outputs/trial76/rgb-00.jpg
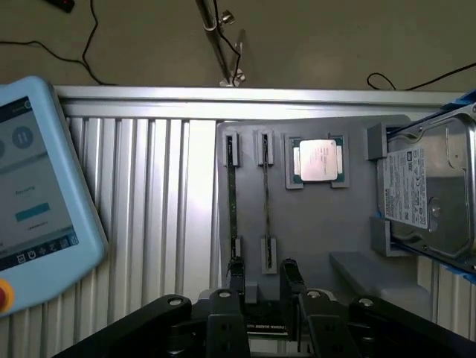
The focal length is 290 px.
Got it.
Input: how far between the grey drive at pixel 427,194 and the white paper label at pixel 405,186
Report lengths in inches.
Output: 1.3
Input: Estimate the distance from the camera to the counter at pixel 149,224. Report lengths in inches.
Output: 12.9
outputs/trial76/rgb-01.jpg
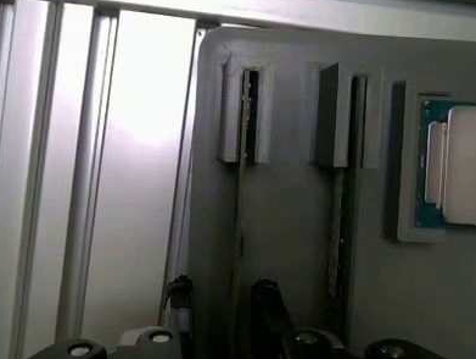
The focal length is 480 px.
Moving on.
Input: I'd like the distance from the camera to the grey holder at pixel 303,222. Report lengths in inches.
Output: 7.2
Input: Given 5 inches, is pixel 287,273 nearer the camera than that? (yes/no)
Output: no
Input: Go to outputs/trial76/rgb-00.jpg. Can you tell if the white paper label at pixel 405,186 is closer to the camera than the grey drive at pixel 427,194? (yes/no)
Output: no
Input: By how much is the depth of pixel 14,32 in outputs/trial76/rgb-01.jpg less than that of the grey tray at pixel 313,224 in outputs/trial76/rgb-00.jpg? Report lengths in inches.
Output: 5.6
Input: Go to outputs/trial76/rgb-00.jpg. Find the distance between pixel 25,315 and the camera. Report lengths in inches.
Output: 13.3
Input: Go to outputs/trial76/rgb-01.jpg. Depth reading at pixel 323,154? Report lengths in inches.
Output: 6.8
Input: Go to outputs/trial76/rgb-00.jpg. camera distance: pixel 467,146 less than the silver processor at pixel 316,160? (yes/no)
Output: yes
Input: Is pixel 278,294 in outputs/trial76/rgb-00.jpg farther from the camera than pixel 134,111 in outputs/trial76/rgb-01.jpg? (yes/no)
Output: yes
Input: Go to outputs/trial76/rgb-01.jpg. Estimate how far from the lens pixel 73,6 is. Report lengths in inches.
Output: 6.8
